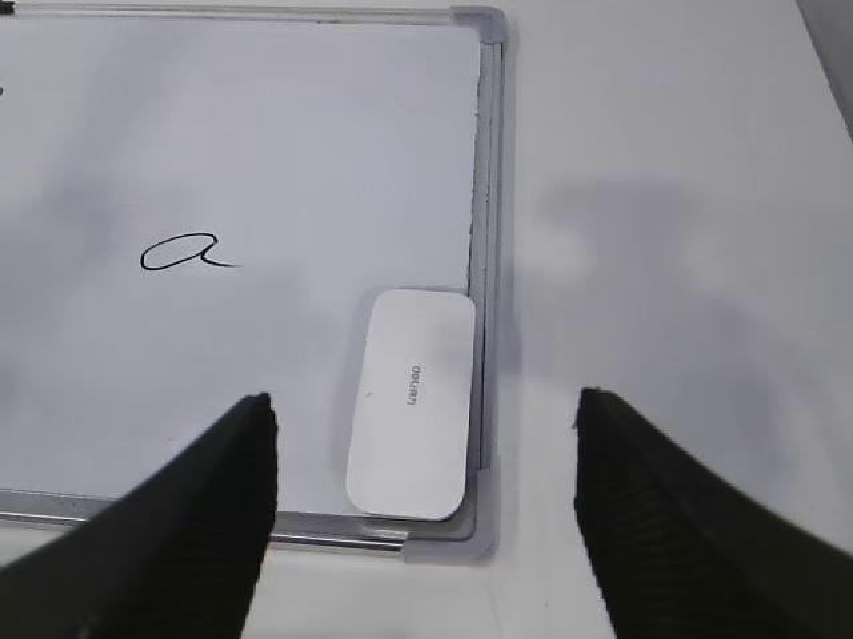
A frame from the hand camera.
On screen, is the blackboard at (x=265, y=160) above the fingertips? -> Yes.
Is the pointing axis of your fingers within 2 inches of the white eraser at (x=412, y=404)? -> No.
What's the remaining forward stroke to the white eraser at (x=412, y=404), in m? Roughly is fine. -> 0.20 metres ahead.
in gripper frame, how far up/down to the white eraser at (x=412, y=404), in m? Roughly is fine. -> It's 0.13 metres down in the gripper's frame.
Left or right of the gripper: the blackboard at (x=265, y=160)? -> Left!
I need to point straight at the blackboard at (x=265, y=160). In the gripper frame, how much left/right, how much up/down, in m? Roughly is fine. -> Move 0.11 metres left and 0.04 metres down.
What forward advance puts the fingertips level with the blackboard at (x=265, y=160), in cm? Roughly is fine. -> About 40 centimetres.
